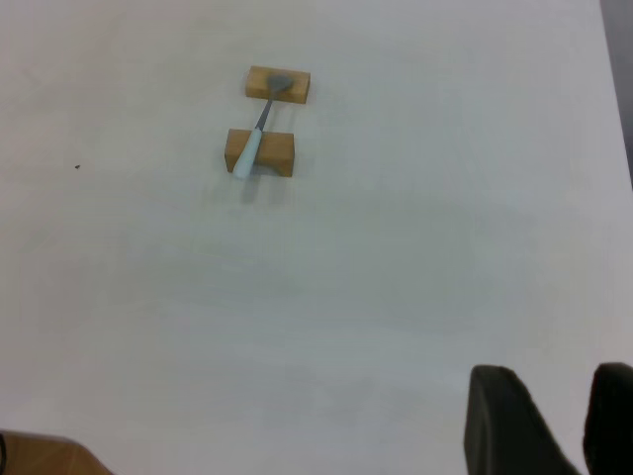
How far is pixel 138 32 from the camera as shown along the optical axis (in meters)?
0.62

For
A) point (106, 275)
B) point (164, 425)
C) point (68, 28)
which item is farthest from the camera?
point (68, 28)

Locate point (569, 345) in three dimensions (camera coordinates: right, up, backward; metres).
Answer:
(0.204, -0.082, -0.481)

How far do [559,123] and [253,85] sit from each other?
29.7 centimetres

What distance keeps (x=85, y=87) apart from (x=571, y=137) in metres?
0.47

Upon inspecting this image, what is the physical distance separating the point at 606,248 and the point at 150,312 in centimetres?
38.8

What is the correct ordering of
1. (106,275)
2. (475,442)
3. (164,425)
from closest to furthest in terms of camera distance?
(475,442) → (164,425) → (106,275)

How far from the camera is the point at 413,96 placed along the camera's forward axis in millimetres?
596

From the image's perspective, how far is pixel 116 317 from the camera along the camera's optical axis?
0.48 metres

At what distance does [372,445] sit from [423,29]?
1.412 feet

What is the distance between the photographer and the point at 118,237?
1.680 feet

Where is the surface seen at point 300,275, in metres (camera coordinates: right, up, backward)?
(-0.009, -0.027, -0.502)

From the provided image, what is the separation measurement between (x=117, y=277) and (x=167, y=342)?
7.2 centimetres

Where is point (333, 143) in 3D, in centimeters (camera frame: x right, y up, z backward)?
(2.1, 9.3, -56.6)

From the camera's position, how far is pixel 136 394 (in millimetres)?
451

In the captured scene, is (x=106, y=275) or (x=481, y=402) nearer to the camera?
(x=481, y=402)

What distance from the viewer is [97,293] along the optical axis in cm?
48.7

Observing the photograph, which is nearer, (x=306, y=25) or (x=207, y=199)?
(x=207, y=199)

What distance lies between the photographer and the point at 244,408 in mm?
449

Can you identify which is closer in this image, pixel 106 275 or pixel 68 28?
pixel 106 275

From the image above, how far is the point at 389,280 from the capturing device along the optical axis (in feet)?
1.65

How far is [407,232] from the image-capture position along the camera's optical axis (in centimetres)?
52.4

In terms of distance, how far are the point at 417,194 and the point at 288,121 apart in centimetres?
14.3
